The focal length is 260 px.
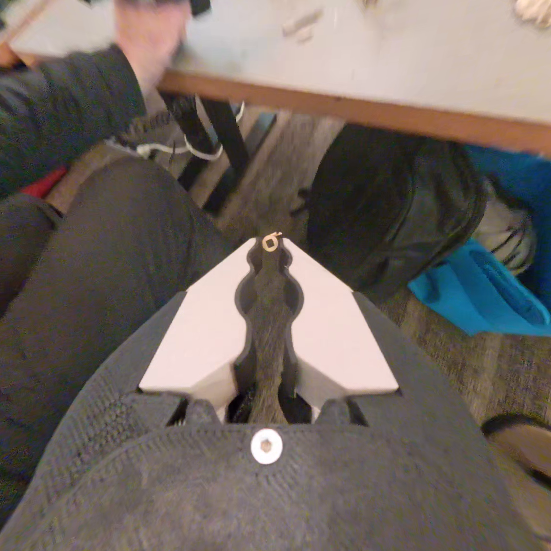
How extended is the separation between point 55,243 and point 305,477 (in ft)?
1.197

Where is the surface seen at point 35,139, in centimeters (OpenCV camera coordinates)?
(-26.0, -14.7, 26.9)

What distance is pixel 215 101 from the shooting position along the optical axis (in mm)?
824

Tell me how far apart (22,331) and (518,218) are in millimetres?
988

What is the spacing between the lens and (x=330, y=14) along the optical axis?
0.319 m

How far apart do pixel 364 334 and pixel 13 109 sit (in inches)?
15.16

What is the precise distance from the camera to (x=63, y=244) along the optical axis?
0.289 m

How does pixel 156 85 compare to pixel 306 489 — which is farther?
pixel 156 85

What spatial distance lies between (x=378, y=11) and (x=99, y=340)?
0.491 meters

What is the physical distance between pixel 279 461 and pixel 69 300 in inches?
12.06

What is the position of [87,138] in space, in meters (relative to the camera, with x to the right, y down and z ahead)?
(-0.230, -0.167, 0.305)

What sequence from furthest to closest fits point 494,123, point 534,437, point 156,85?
point 534,437 → point 156,85 → point 494,123

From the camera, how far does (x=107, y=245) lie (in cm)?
29.1

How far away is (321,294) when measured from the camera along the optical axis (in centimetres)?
9.4

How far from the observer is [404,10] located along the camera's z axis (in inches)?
11.71

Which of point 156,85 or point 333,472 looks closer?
point 333,472

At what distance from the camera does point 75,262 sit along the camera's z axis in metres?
0.280

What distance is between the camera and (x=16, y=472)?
0.215m

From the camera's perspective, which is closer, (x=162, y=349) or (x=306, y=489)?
(x=306, y=489)

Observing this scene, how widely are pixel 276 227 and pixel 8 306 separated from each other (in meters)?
0.808

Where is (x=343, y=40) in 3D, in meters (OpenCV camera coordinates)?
(0.079, -0.278, 0.301)

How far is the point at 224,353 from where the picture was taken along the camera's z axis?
7.2 cm

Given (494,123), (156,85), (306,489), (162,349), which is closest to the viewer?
(306,489)
